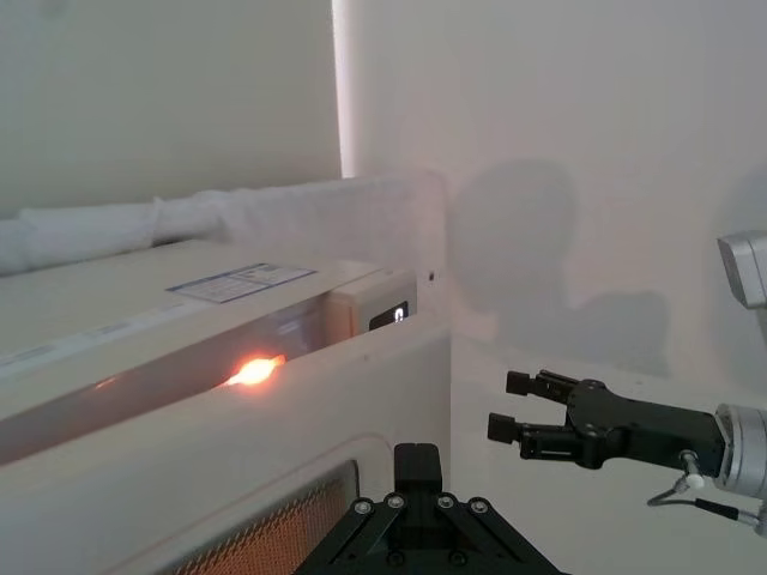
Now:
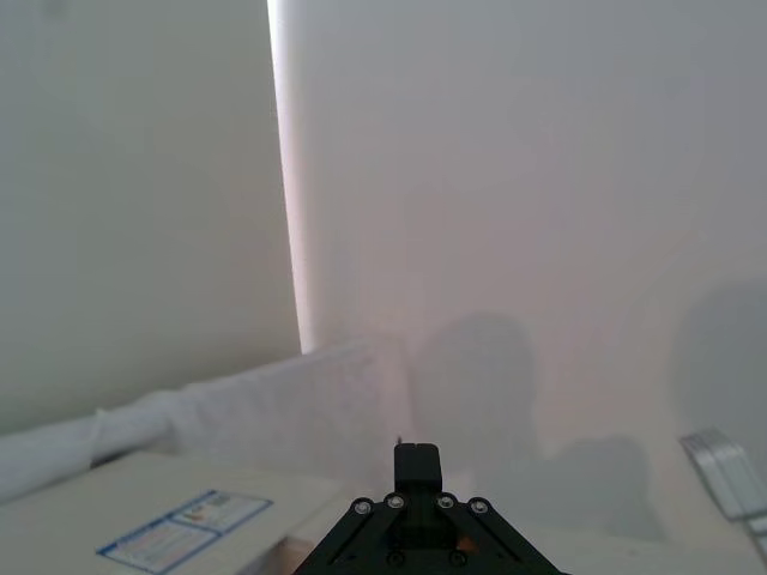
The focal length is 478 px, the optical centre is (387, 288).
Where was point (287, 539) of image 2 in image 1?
[329, 293]
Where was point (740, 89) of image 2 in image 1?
out of view
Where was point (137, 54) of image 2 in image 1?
out of view
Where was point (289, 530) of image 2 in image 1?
[330, 288]
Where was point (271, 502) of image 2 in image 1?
[314, 271]
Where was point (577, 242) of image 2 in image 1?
[647, 79]
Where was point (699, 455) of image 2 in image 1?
[736, 248]
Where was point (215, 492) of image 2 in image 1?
[264, 264]
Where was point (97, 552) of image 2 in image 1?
[166, 289]
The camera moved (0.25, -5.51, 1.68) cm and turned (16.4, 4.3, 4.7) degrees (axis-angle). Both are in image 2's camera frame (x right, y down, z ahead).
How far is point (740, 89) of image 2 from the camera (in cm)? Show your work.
Match in image 1: out of view, so can't triangulate
Estimated depth ≈ 72.2 cm
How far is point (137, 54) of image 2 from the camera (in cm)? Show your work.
Match in image 1: out of view, so can't triangulate
Estimated depth ≈ 69.6 cm
